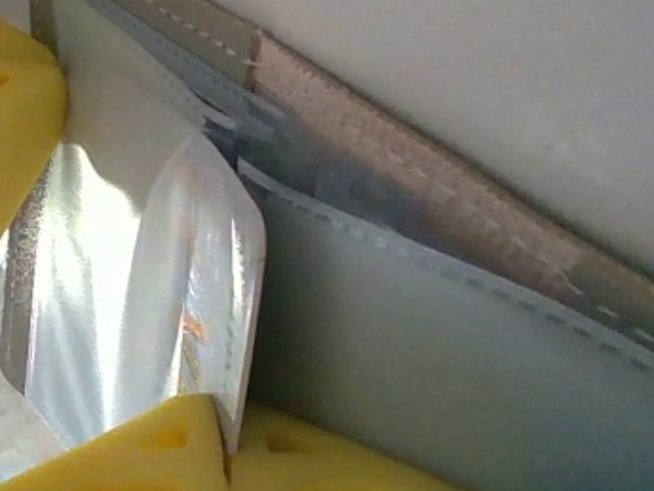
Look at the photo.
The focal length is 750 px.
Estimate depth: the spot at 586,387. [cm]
7.0 centimeters
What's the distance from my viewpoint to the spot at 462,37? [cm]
6.8 centimeters
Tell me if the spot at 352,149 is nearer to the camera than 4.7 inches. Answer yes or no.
yes
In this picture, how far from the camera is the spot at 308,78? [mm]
83 millimeters
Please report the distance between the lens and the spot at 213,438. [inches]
3.2 inches
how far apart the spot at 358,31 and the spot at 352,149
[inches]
0.5 inches
